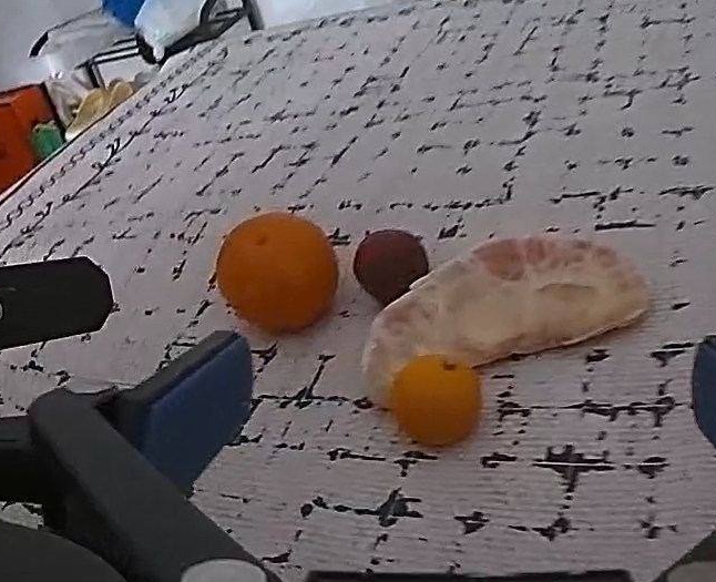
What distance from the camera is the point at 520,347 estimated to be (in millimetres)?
238

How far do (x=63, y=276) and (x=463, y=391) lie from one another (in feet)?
0.346

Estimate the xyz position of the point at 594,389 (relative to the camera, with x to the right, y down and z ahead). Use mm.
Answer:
(64, 28, 222)

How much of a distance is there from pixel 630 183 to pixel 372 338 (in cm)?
11.6

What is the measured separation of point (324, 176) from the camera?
364mm

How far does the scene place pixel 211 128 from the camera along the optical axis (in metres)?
0.470

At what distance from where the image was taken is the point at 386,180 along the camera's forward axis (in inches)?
13.53

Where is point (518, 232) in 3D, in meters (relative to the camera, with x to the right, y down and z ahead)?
(0.057, -0.021, 0.293)

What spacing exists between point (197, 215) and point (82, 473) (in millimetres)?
301

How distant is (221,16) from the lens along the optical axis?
6.362 feet

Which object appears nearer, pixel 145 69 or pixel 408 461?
pixel 408 461

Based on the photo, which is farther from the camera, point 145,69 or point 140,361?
point 145,69

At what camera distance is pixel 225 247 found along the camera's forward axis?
0.935 feet

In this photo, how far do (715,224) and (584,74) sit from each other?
0.143 metres

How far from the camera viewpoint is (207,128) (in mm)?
473

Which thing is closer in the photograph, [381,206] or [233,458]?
[233,458]

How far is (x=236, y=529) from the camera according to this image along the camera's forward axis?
0.222 metres
